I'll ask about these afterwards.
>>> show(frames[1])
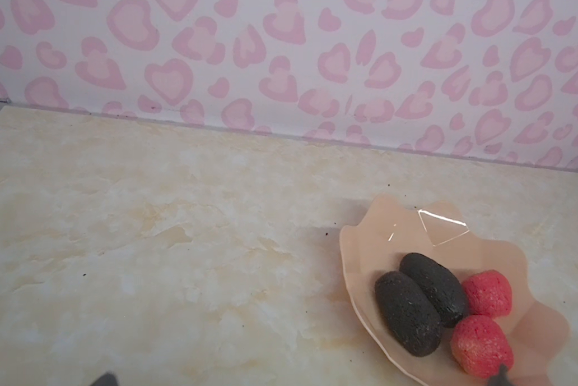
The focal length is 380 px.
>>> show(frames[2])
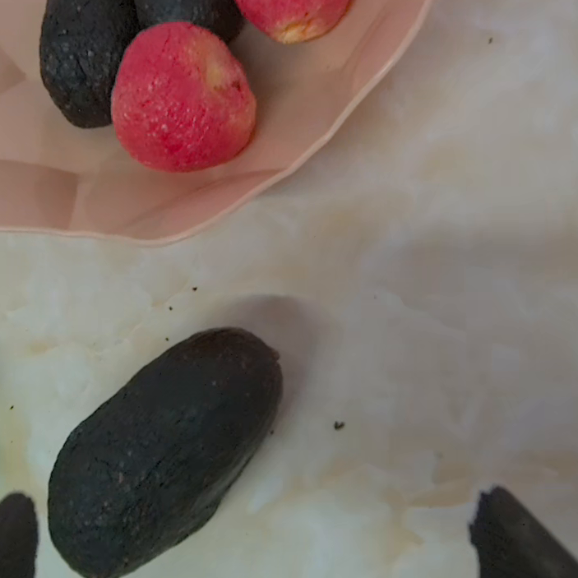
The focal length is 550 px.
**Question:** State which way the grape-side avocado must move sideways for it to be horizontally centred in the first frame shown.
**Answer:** Left.

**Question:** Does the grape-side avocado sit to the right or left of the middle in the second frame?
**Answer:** Left.

